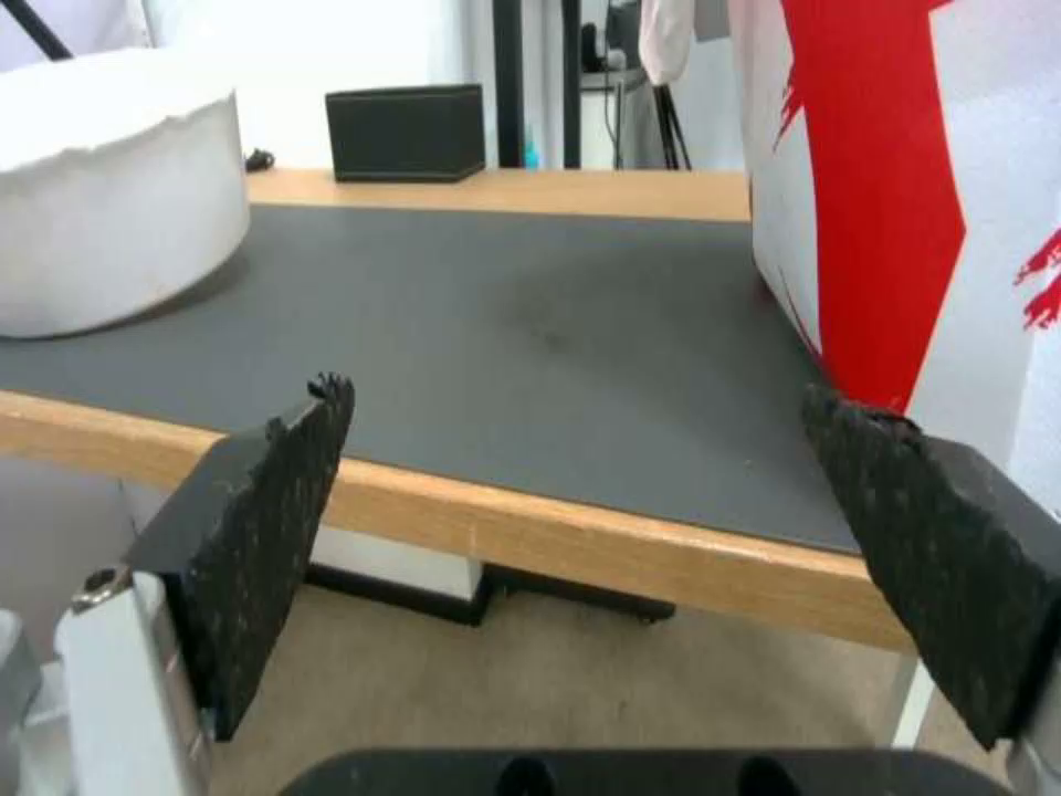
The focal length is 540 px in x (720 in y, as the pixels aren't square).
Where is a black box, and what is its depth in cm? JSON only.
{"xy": [392, 134], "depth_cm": 76.2}
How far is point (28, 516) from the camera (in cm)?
107.0
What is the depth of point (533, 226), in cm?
56.2
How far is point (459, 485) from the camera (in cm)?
24.4
